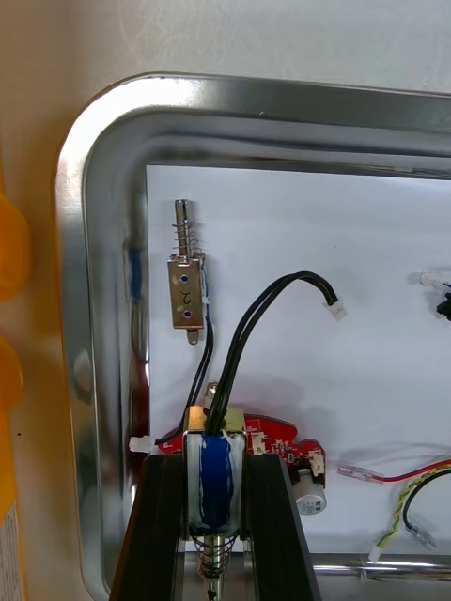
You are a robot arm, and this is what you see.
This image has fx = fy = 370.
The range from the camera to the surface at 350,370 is 17.7 centimeters.
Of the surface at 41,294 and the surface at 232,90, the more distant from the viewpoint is the surface at 41,294.
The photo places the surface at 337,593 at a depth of 19.9 centimeters.
